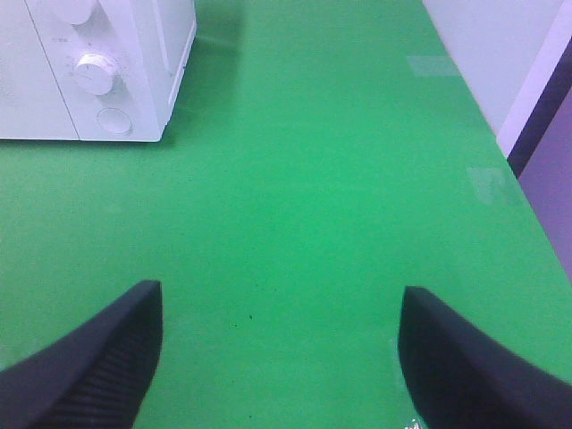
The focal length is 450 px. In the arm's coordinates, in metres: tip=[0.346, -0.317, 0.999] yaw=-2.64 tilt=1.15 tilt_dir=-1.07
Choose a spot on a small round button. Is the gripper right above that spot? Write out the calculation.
Small round button: pixel (76, 12)
Going straight down, the gripper lands: below the image
Gap right in the image ≈ -0.175 m
Gap up in the image ≈ 0.326 m
Image right, in the arm's axes = (cos(yaw), sin(yaw)) = (cos(-2.64), sin(-2.64)) = (-0.877, -0.481)
Image up, in the arm's axes = (-sin(yaw), cos(yaw)) = (0.481, -0.877)
Move = gap right * image right + gap up * image up = -0.175 * (-0.877, -0.481) + 0.326 * (0.481, -0.877) = (0.310, -0.202) m
Goal = tip + move = (0.346, -0.317) + (0.310, -0.202) = (0.656, -0.519) m
Distance to move = sqrt(0.310^2 + (-0.202)^2) = 0.370 m
Lined up (within 0.02 m)? 0.370 >= 0.02, so no
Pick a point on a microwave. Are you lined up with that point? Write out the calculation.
Microwave: pixel (92, 69)
Going straight down, the gripper lands: below the image
Gap right in the image ≈ -0.176 m
Gap up in the image ≈ 0.328 m
Image right, in the arm's axes = (cos(yaw), sin(yaw)) = (cos(-2.64), sin(-2.64)) = (-0.877, -0.481)
Image up, in the arm's axes = (-sin(yaw), cos(yaw)) = (0.481, -0.877)
Move = gap right * image right + gap up * image up = -0.176 * (-0.877, -0.481) + 0.328 * (0.481, -0.877) = (0.312, -0.203) m
Goal = tip + move = (0.346, -0.317) + (0.312, -0.203) = (0.658, -0.520) m
Distance to move = sqrt(0.312^2 + (-0.203)^2) = 0.372 m
Lined up (within 0.02 m)? 0.372 >= 0.02, so no
